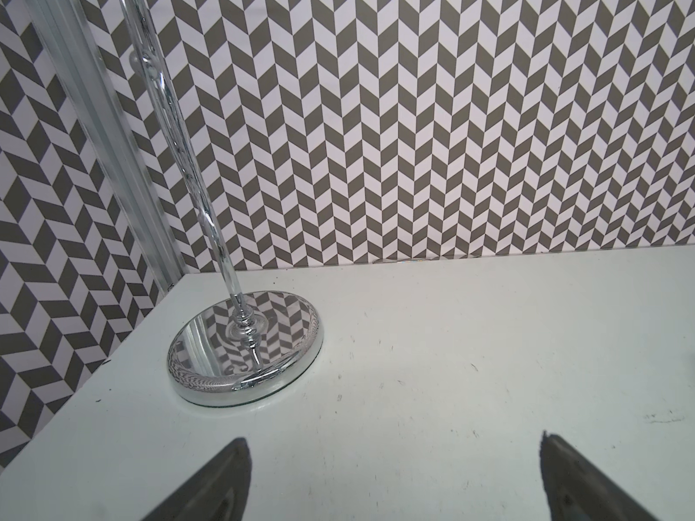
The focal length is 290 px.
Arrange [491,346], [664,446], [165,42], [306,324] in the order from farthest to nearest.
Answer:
[165,42] > [306,324] > [491,346] > [664,446]

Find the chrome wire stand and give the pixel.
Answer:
(245, 347)

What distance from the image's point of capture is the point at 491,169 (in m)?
0.426

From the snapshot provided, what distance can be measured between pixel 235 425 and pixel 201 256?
30.2 cm

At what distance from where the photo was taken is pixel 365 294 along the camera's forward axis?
1.267 ft

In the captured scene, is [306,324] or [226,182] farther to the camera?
[226,182]

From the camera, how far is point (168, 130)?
0.230 m

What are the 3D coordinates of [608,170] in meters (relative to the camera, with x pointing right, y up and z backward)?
(0.403, 0.130, -0.425)

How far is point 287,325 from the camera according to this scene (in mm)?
328

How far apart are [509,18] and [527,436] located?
428 millimetres

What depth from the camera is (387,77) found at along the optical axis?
1.239 feet

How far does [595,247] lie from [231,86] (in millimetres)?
609

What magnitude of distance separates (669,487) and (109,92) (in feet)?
2.075

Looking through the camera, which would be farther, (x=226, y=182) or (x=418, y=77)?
(x=226, y=182)

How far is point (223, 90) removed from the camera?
1.281ft

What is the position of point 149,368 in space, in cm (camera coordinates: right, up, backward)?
(-20.4, -10.5, -31.4)

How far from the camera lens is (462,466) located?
199 mm

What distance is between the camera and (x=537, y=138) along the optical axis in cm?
40.7
